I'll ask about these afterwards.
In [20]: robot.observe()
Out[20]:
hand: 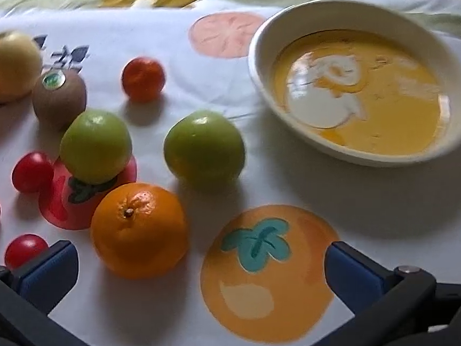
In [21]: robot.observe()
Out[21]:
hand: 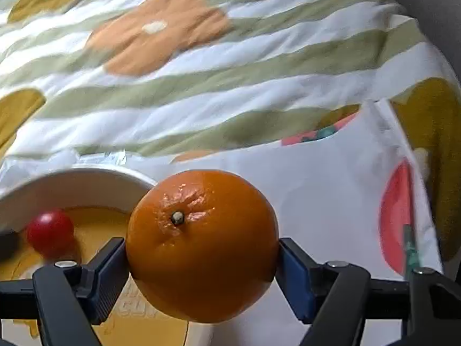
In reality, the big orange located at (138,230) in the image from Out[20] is 5.9 centimetres wide.
